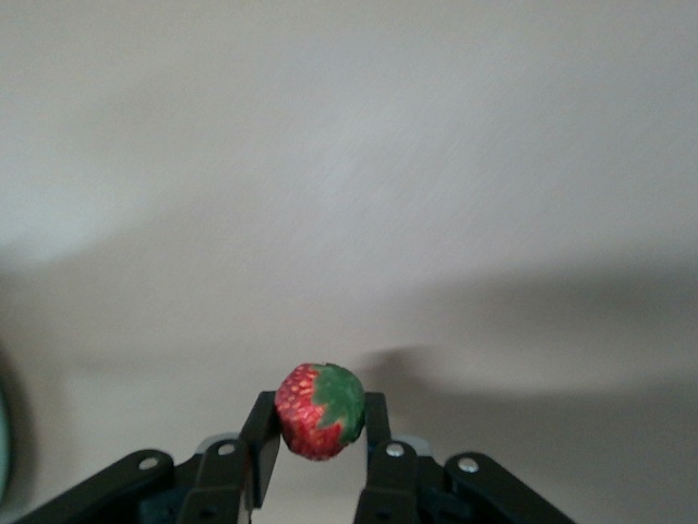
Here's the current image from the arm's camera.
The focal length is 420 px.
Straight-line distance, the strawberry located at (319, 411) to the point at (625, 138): 0.156 m.
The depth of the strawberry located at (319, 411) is 0.139 m.
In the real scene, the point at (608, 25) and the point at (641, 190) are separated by 0.066 m, point to point.
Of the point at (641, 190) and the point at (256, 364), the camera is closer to the point at (641, 190).
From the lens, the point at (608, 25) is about 0.163 m away.
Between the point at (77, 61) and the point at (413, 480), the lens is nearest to the point at (413, 480).
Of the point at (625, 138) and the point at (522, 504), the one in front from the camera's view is the point at (522, 504).
